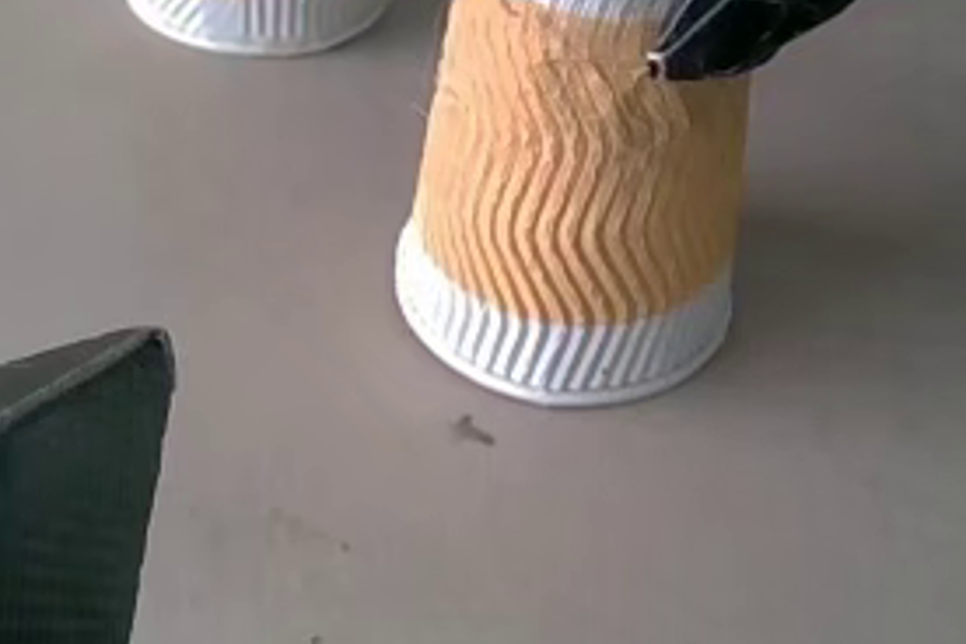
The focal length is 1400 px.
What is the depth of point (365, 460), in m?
0.251
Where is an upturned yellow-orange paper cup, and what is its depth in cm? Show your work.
Pixel: (575, 173)
Endpoints: (430, 108), (743, 144)
Span in the image = sqrt((743 - 430)^2 + (144 - 108)^2) = 315 px
Actual span ≈ 5.9 cm
Depth = focal length * actual span / span in the image = 1400 * 5.9 / 315 = 26.2 cm
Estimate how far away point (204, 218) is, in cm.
30.2
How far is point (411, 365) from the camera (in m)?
0.272
